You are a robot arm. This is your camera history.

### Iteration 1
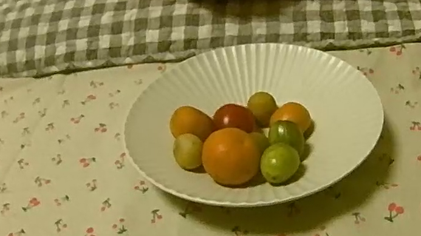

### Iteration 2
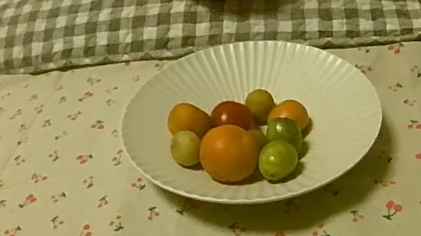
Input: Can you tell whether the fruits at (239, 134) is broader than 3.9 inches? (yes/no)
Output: No.
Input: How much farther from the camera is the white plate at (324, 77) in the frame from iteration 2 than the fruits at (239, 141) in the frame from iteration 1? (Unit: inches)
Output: 3 inches.
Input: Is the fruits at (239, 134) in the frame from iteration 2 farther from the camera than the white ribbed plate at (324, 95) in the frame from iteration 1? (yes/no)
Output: No.
